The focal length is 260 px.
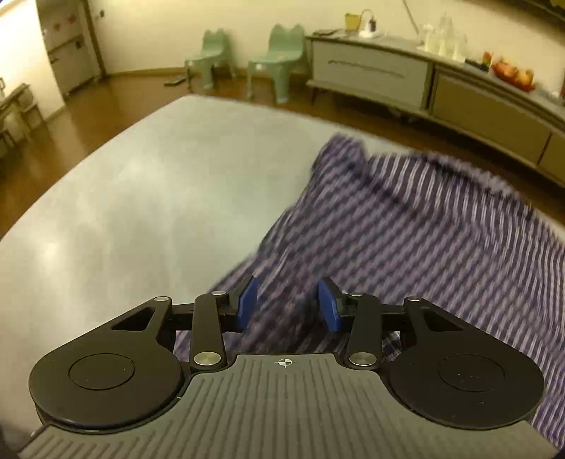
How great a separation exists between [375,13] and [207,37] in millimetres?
1518

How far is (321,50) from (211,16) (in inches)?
54.32

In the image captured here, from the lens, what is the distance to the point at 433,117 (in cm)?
102.8

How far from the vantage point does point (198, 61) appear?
1.792 meters

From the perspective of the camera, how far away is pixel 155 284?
19.7 cm

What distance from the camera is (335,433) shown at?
0.038 metres

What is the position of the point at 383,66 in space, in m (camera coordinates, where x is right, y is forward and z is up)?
(0.452, 1.034, 0.778)

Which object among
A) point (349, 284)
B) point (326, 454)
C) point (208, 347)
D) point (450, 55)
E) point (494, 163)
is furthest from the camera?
point (494, 163)

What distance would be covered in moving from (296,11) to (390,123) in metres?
1.033

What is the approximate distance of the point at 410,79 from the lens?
3.261ft

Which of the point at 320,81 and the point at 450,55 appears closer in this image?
the point at 450,55

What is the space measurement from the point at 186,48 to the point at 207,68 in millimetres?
688

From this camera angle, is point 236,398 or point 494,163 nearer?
point 236,398

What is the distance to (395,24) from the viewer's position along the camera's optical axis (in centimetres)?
106.0

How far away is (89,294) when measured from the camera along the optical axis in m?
0.195

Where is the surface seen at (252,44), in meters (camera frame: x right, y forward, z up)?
(-0.293, 1.732, 1.479)

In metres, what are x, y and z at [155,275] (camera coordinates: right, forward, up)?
(-0.114, 0.203, -0.039)

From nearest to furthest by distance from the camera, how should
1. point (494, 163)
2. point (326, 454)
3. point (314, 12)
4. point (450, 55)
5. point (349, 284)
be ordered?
point (326, 454), point (349, 284), point (450, 55), point (494, 163), point (314, 12)

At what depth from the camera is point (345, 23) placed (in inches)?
48.24

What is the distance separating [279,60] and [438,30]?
926 mm

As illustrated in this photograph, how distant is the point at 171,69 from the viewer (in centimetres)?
245.7

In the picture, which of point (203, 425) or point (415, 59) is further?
point (415, 59)

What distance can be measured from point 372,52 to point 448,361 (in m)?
1.350
